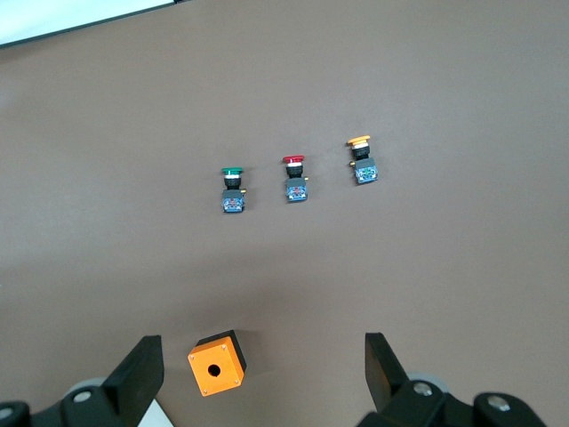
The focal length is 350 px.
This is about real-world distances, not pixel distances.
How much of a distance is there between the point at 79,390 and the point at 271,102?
0.564 m

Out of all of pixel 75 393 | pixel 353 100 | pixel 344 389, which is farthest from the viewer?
pixel 344 389

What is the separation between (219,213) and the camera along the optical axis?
2.069ft

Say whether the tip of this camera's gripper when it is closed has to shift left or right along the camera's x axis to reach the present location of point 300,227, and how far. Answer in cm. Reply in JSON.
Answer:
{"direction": "right", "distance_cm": 3.5}

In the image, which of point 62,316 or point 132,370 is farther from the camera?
point 62,316

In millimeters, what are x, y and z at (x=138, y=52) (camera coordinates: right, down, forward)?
(-268, -294, 616)

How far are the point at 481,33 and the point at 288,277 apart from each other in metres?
0.537

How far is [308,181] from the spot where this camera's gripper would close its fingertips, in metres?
0.471

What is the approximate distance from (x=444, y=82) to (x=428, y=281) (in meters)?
0.349

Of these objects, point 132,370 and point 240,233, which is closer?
point 132,370

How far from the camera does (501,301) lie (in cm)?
61.0

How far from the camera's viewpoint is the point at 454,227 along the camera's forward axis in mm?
606

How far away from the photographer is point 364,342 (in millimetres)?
632

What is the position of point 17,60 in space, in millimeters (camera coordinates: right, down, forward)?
(-499, -285, 632)

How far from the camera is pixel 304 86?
60.3 centimetres

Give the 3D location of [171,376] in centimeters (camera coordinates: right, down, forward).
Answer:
(-22.3, 31.3, 66.0)

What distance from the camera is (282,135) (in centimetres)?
61.3

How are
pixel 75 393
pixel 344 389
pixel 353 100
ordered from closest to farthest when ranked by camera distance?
pixel 75 393 < pixel 353 100 < pixel 344 389

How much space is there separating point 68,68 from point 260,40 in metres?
0.359

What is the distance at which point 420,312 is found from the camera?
621 millimetres

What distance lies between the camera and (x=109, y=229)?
0.646 m

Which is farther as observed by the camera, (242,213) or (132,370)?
(242,213)

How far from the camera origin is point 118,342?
661 mm

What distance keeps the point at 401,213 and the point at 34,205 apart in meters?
0.688

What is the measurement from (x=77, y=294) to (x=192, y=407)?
0.313 meters

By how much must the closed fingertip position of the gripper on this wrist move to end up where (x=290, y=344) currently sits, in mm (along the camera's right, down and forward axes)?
(18, 183, 477)

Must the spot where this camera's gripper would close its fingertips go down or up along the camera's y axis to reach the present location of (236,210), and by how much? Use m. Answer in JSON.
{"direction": "up", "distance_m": 0.068}
